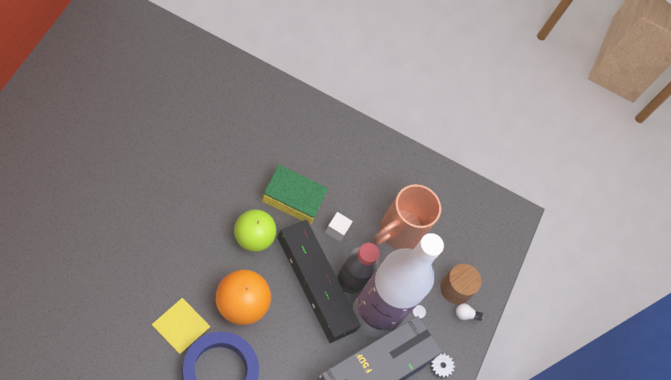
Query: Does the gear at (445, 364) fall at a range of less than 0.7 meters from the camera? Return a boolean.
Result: false
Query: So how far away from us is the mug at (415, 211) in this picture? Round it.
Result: 1.6 meters
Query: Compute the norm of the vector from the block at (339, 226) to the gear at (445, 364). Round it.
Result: 0.3 meters
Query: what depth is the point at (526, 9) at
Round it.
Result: 2.9 meters
